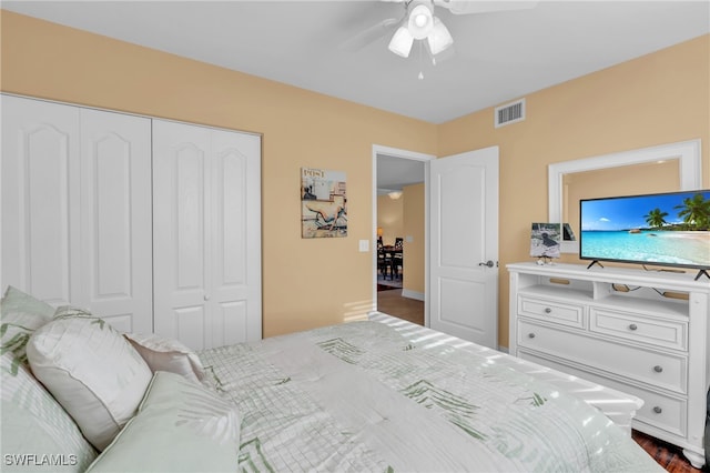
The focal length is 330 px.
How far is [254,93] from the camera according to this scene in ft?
9.18

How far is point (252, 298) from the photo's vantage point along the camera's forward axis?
9.16 ft

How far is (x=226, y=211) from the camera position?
2678mm

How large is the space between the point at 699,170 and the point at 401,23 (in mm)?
2191

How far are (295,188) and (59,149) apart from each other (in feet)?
5.30

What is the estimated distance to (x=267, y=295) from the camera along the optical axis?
285 centimetres

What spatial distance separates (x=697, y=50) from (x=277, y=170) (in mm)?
3119

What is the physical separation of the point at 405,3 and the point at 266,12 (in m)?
0.83

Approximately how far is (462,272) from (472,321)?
0.52 metres

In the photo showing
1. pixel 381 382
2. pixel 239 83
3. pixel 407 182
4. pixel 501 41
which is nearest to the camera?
pixel 381 382

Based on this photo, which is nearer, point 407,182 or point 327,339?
point 327,339

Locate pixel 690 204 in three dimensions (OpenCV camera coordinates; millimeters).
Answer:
(2136, -201, 2102)

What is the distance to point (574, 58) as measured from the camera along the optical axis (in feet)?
8.15

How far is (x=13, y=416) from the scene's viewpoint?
2.03 feet

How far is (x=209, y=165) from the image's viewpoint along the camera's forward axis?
2.60 m

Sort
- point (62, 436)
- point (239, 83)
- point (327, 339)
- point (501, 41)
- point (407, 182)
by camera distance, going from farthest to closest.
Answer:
point (407, 182) > point (239, 83) > point (501, 41) > point (327, 339) > point (62, 436)

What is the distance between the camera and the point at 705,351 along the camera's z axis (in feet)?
6.02

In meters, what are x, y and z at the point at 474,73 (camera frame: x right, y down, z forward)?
(0.98, -1.34, 2.71)

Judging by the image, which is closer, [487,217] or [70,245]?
[70,245]

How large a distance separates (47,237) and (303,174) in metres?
1.83

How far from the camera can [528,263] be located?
9.43ft

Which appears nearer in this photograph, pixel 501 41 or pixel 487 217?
pixel 501 41

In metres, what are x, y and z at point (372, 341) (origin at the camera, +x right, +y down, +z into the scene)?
(0.09, 0.58, 1.81)
